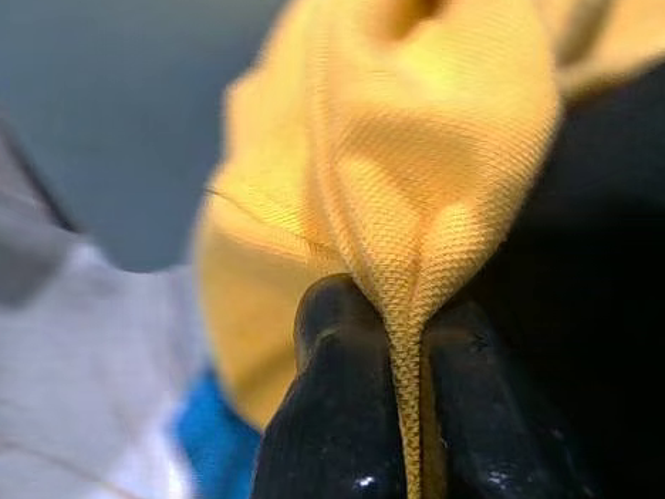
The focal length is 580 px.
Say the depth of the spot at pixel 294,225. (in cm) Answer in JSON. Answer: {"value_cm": 10.9}
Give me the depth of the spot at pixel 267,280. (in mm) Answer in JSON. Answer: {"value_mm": 116}
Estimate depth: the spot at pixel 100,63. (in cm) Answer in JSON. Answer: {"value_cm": 23.8}
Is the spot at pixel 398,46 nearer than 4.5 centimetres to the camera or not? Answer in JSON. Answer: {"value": false}
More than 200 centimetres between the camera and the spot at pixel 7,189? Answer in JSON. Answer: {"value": false}
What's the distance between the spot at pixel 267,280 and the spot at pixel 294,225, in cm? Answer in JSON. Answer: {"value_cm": 1.4}
